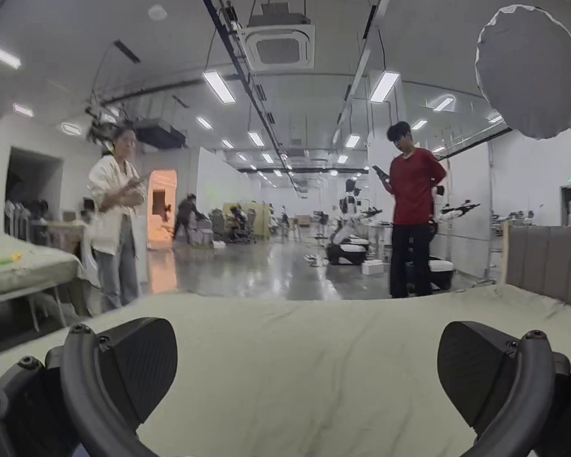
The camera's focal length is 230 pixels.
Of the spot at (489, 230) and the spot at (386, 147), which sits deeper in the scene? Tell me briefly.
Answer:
The spot at (386, 147), I'd say.
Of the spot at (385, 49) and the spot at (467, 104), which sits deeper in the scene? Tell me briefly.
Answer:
The spot at (467, 104), I'd say.
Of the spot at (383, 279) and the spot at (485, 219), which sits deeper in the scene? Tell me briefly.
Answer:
The spot at (383, 279), I'd say.
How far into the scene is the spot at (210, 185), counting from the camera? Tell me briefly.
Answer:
7.58 meters, roughly.
